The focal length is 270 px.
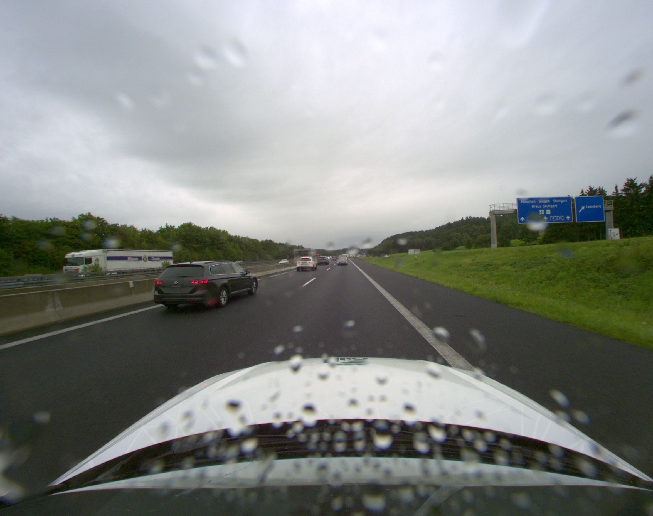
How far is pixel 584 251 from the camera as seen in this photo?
1341 centimetres

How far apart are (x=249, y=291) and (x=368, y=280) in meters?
8.18

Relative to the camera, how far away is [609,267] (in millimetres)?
9308

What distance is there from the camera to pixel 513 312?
6717mm

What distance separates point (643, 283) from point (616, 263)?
1.94 meters

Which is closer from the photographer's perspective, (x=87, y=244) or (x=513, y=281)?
(x=513, y=281)

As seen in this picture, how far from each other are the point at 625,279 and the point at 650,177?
3229 inches

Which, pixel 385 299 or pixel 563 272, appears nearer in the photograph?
pixel 385 299

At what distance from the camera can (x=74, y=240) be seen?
182 ft

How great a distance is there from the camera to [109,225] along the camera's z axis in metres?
63.8

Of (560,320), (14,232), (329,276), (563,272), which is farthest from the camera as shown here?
(14,232)

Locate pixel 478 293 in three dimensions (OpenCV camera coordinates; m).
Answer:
(5.85, 1.35, 9.96)

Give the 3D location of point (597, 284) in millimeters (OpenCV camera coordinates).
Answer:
(9405, 912, 8791)

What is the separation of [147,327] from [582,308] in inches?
425

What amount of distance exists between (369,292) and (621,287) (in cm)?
808

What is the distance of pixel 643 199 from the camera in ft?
185

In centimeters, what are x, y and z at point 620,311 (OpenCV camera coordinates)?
(748, 134, 642)

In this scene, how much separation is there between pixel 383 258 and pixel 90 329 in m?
69.5

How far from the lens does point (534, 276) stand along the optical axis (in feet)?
39.2

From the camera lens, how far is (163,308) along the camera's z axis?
711 centimetres

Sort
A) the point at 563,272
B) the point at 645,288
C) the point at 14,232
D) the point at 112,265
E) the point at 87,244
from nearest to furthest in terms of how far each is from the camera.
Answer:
the point at 645,288 < the point at 563,272 < the point at 112,265 < the point at 14,232 < the point at 87,244

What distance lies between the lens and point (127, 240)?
222 ft

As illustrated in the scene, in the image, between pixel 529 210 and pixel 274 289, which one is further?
pixel 529 210
